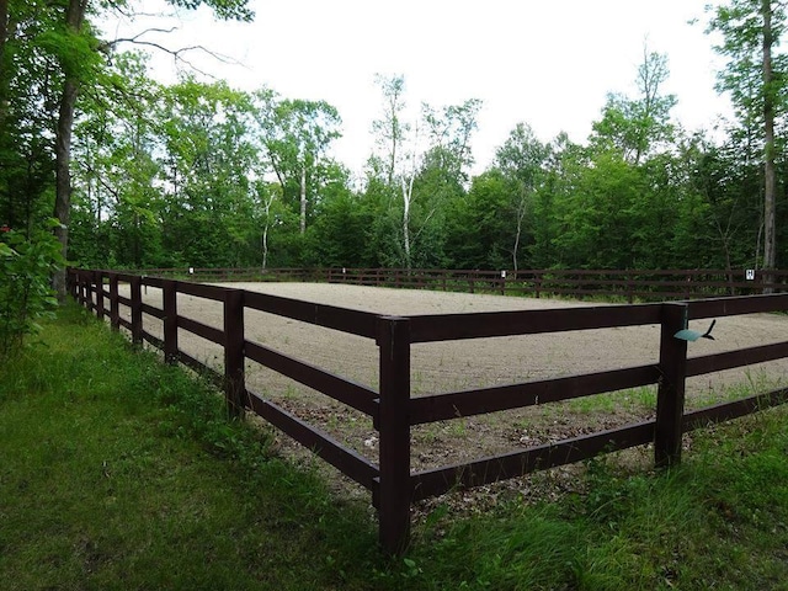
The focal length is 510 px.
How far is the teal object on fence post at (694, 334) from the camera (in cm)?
306.6
